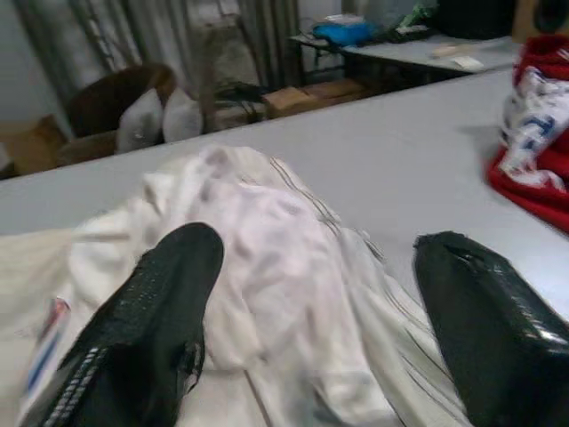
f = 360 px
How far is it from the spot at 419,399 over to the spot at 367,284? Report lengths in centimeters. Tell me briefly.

Somewhere around 8.0 centimetres.

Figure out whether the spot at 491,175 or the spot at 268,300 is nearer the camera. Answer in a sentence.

That's the spot at 268,300.

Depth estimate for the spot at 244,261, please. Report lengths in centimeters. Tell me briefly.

Maybe 20.7 centimetres.

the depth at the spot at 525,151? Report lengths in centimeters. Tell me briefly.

Around 38.9 centimetres.

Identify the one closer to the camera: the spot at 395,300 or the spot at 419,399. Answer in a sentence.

The nearer one is the spot at 419,399.

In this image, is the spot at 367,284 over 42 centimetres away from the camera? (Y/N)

N

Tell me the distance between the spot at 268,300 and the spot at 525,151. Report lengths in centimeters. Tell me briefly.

34.3 centimetres

